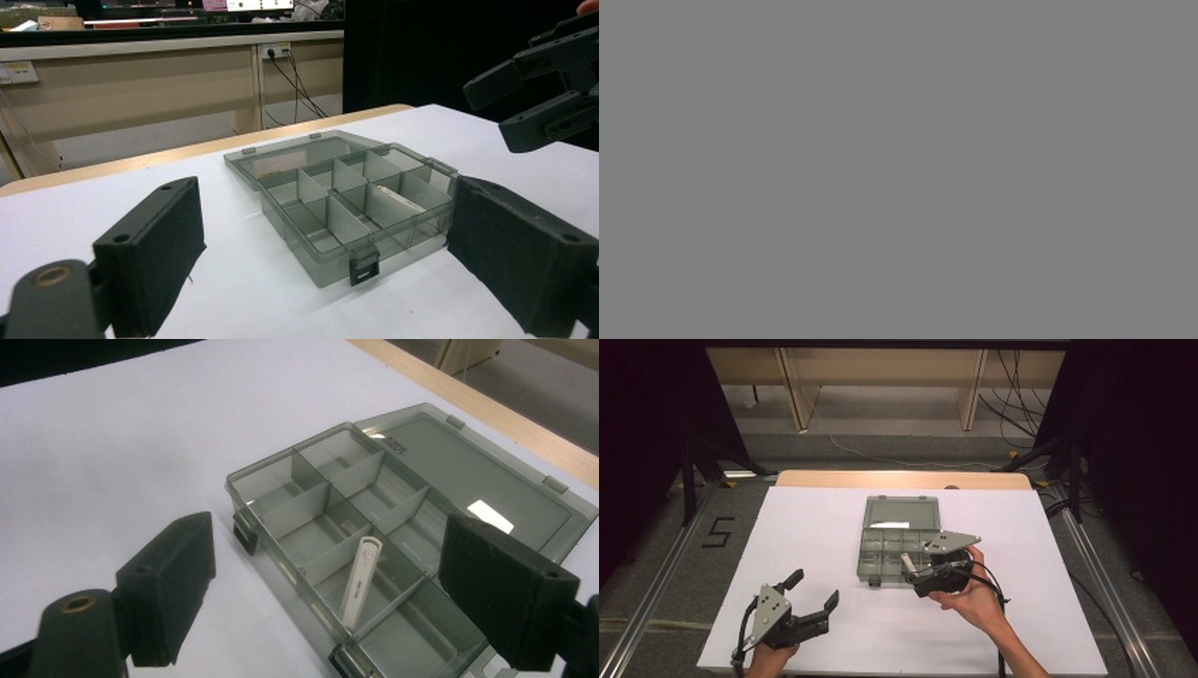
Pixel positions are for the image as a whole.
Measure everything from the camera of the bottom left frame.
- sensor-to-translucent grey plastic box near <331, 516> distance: 25.9 cm
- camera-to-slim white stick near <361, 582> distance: 20.0 cm
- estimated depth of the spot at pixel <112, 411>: 33.7 cm
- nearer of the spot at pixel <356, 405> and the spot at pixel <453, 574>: The spot at pixel <453, 574>
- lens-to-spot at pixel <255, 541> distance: 22.4 cm
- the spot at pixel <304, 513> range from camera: 24.6 cm
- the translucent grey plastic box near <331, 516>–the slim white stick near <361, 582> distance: 7.3 cm
